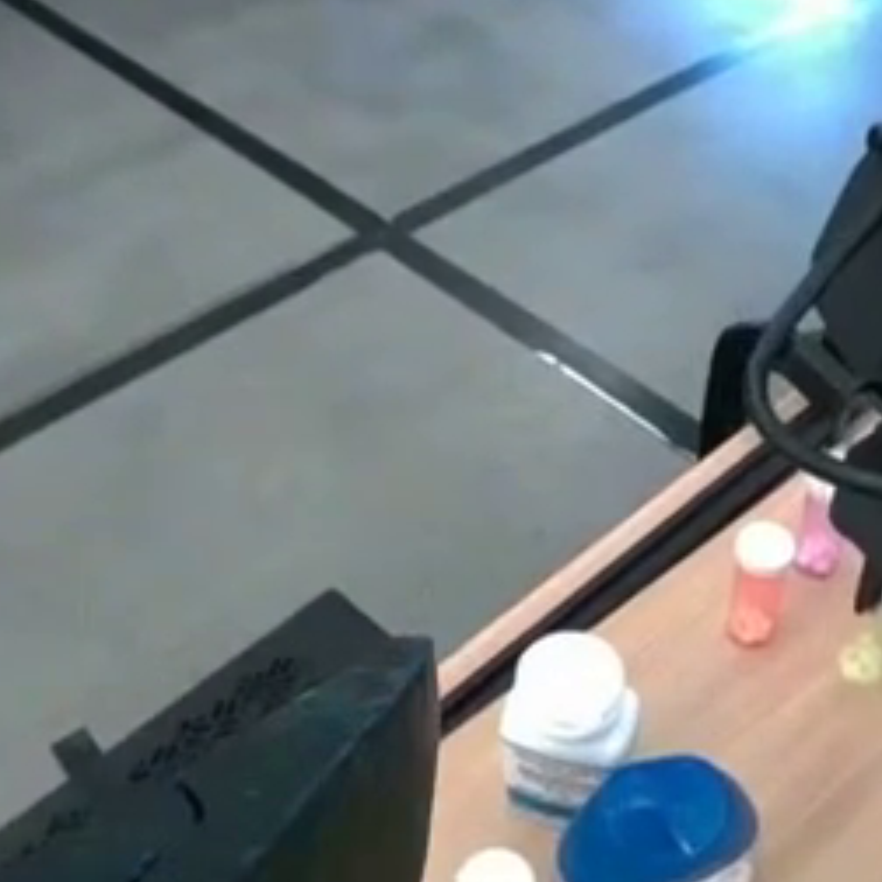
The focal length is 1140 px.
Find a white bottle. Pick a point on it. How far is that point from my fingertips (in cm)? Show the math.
Where the fingertips would meet: at (690, 685), depth: about 11.0 cm
White bottle: at (568, 705), depth: about 41.0 cm
Forward = object depth - fingertip depth = 41.0 - 11.0 = 30.0 cm
Right of the fingertips: about -1.6 cm
Down from the fingertips: about 6.0 cm
Total distance = sqrt(forward^2 + right^2 + down^2) = sqrt(30.0^2 + (-1.6)^2 + 6.0^2) = 30.6 cm
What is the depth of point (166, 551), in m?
1.73
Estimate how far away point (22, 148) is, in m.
2.53
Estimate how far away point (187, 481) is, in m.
1.83
